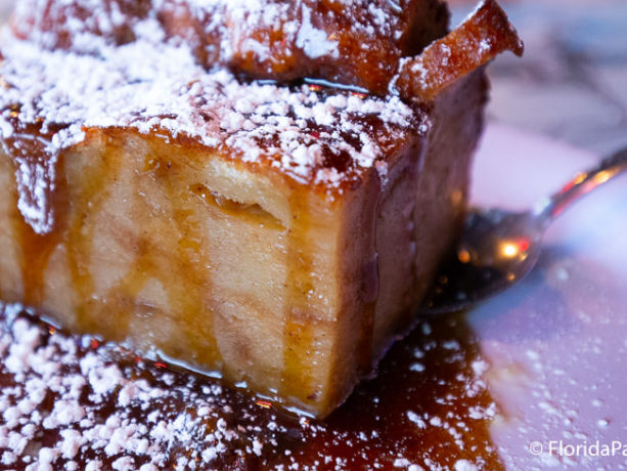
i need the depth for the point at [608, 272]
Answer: Maybe 22.0 centimeters.
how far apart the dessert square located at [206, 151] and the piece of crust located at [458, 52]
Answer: Approximately 4.5 centimeters.
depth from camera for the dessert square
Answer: 19.0 centimeters or so.
